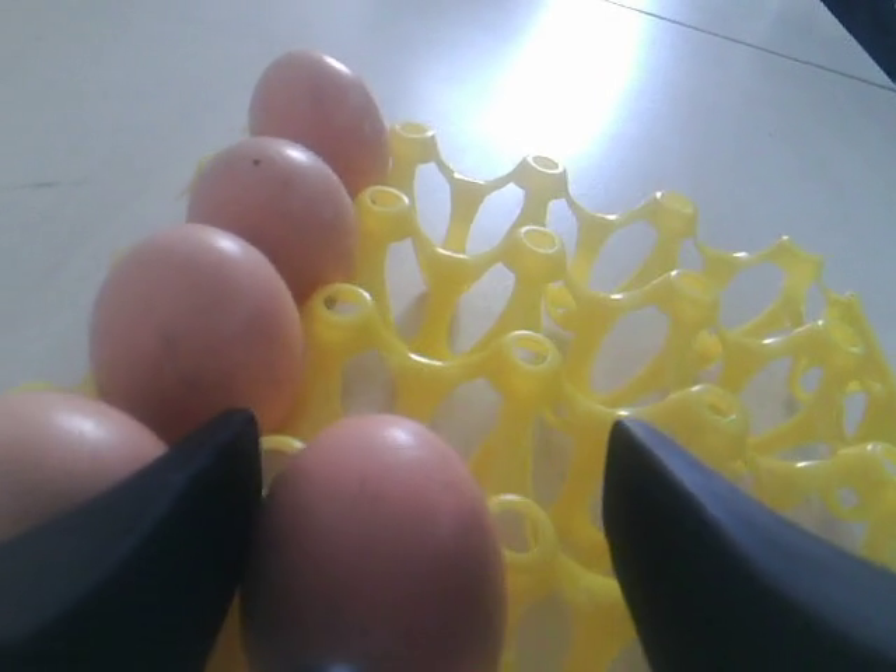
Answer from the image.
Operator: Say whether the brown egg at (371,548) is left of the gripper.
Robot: yes
